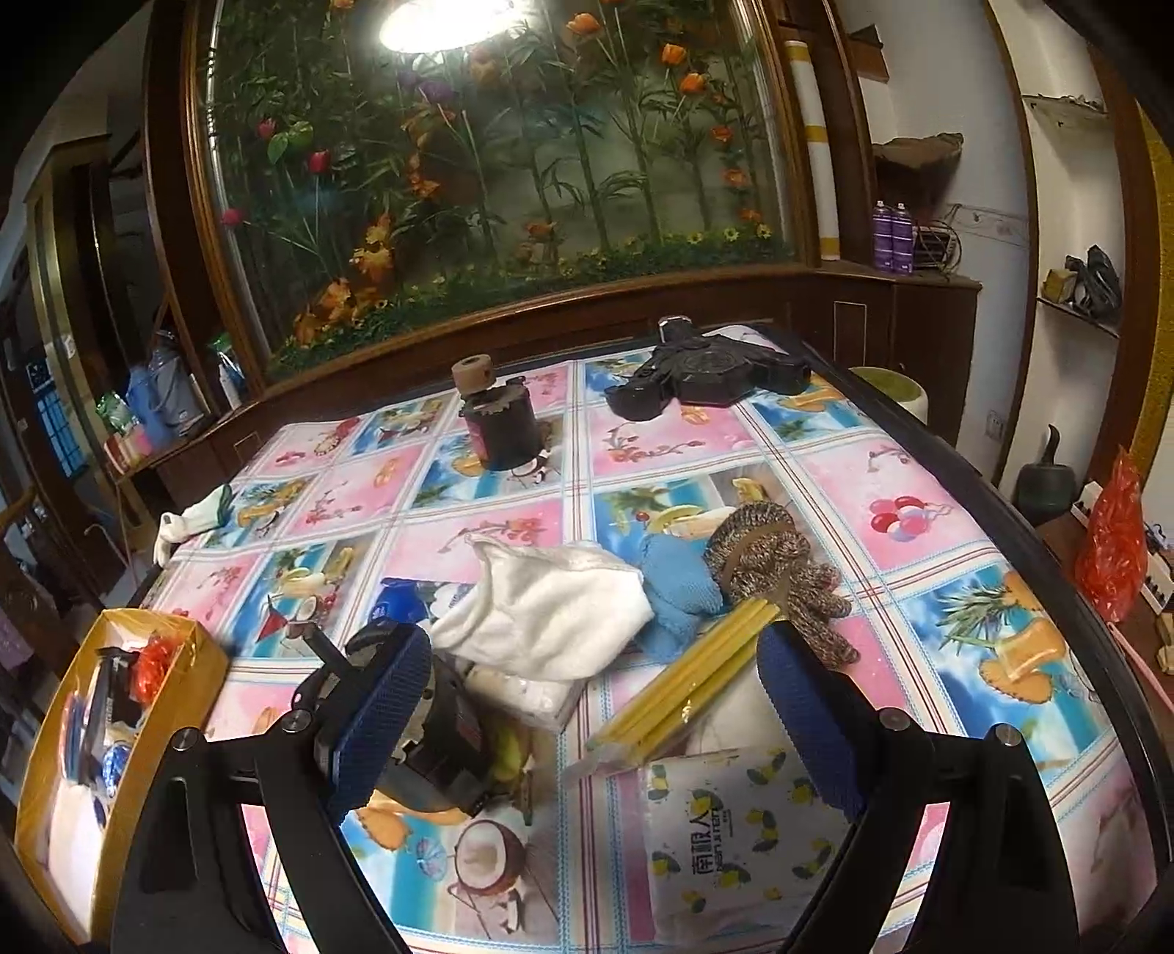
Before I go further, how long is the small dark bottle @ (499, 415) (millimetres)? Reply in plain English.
Judging from the image, the small dark bottle @ (499, 415) is about 97 mm long.
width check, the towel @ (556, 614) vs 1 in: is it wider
Yes.
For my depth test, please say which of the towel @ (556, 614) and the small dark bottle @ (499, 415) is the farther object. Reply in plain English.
For the towel @ (556, 614) versus the small dark bottle @ (499, 415), the deeper object is the small dark bottle.
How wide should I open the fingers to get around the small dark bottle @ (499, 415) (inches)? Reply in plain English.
A grasp on the small dark bottle @ (499, 415) requires a jaw opening of about 2 in.
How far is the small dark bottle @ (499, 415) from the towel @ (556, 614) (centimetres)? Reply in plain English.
The Euclidean distance from the small dark bottle @ (499, 415) to the towel @ (556, 614) measures 22 cm.
